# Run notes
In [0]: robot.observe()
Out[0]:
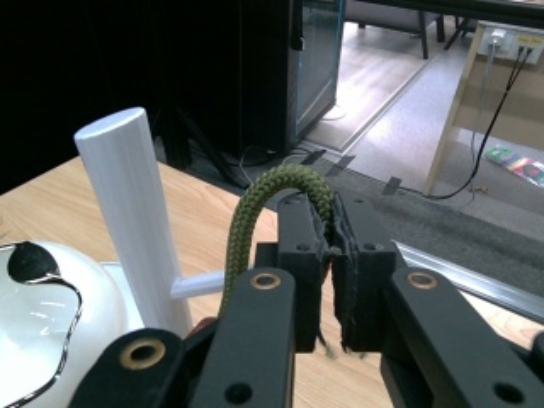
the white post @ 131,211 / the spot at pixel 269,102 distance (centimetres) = 142.8
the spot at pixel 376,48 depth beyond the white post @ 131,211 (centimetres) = 275.8
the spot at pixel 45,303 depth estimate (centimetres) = 30.1
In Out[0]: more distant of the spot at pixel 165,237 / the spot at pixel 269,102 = spot at pixel 269,102
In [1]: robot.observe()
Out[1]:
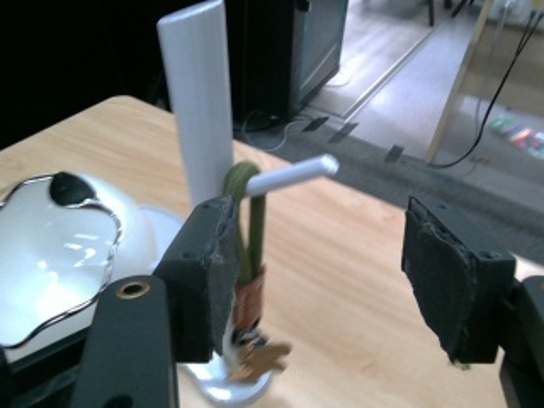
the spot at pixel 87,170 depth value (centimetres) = 45.7
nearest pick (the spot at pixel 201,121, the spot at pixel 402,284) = spot at pixel 201,121
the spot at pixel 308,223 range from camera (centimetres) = 39.8
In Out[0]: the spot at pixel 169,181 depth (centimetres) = 51.4
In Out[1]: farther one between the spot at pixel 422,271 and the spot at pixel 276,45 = spot at pixel 276,45
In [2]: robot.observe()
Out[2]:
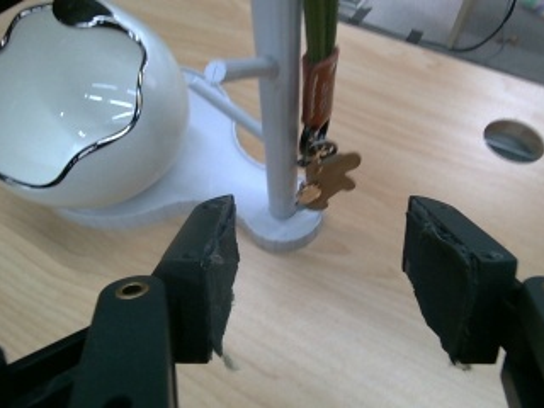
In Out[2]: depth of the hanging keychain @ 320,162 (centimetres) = 20.7
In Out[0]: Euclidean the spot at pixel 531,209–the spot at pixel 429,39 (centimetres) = 217.1
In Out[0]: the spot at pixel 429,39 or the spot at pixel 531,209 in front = spot at pixel 531,209
